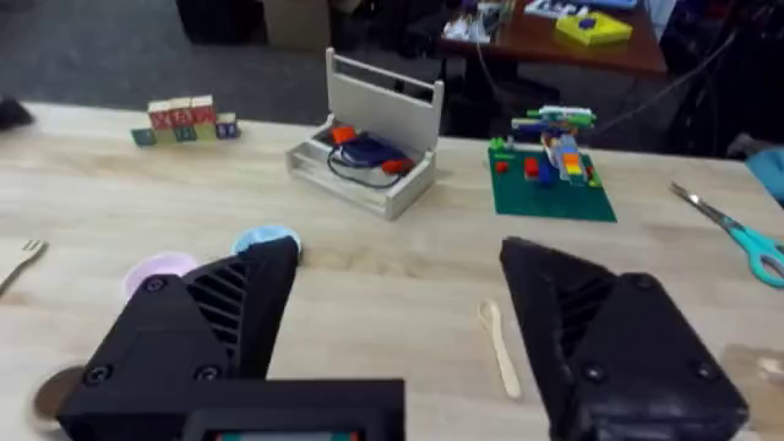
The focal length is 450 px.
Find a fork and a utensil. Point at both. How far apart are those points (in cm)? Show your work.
Fork: at (15, 257), depth: about 51.2 cm
Utensil: at (488, 310), depth: about 48.1 cm
Gap across the image: about 53.8 cm
Depth gap = 51.2 - 48.1 = 3.1 cm
Straight-line distance = sqrt(gap across the image^2 + depth gap^2) = sqrt(53.8^2 + 3.1^2) = 53.9 cm
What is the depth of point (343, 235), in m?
0.56
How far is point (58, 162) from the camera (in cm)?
65.3
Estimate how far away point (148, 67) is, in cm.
292.6
